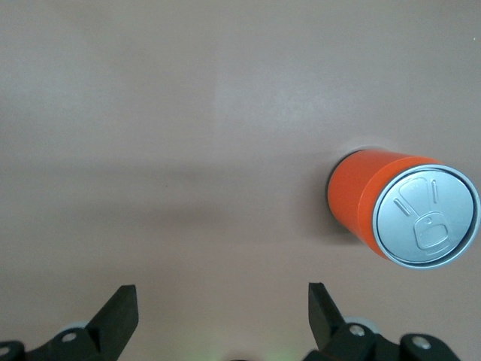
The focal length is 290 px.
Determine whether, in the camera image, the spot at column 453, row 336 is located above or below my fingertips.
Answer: Below
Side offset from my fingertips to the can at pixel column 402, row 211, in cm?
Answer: 25.4 cm to the right
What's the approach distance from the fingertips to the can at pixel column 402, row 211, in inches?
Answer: About 10.5 in
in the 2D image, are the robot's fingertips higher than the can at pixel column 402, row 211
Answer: No
